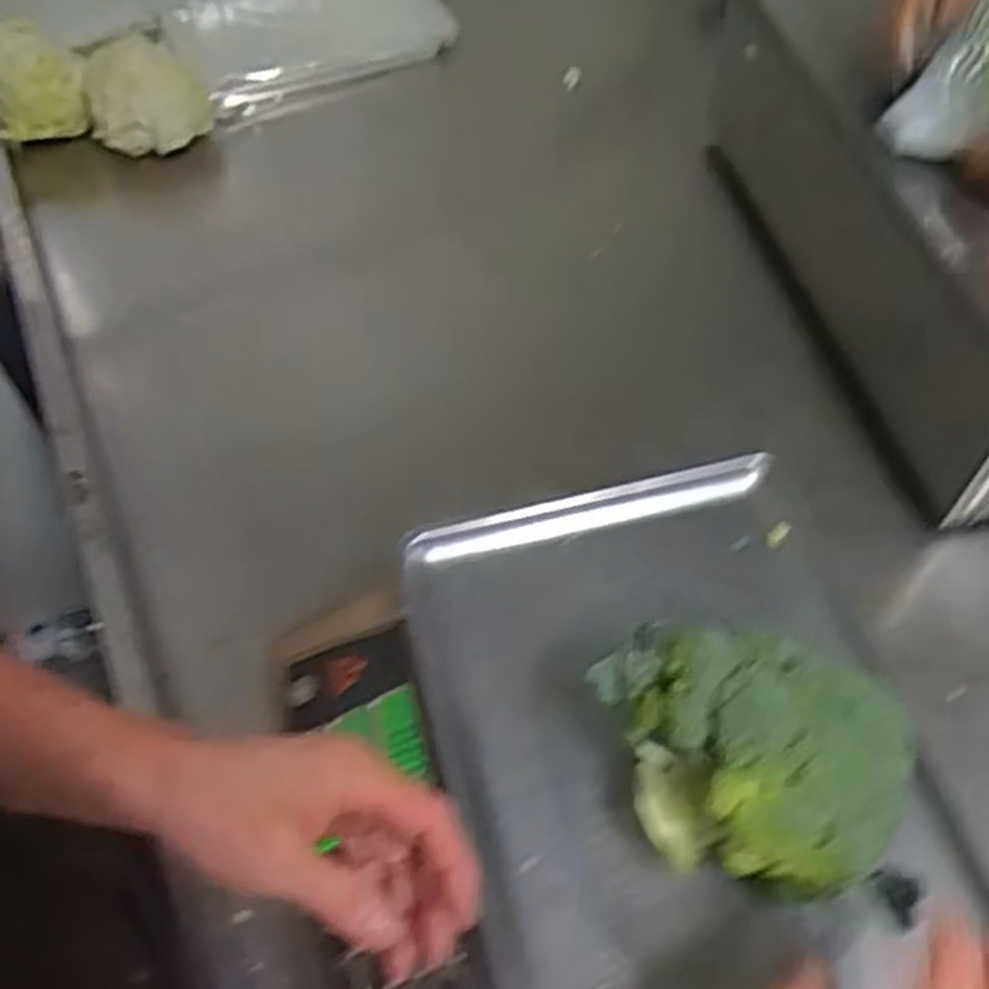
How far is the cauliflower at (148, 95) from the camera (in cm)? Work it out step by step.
Edge pixels: (85, 95), (208, 95)
Actual span ≈ 12.7 cm
Span in pixels = 208 - 85 = 123 px
Focal length ≈ 970 px
Depth = focal length × actual span / span in pixels = 970 × 12.7 / 123 = 100.2 cm
